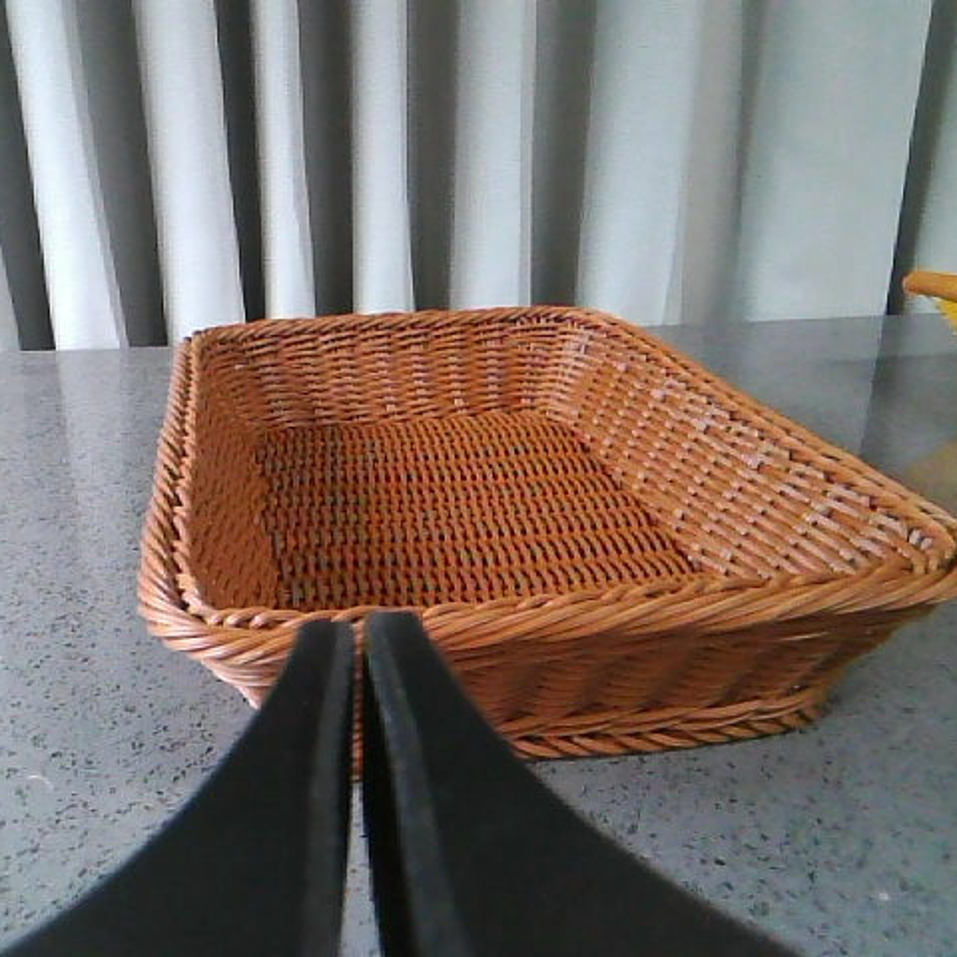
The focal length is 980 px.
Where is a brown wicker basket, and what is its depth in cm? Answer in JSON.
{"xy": [575, 609], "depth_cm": 24.6}
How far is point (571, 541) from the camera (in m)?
0.408
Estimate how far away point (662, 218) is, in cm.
74.5
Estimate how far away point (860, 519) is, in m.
0.325
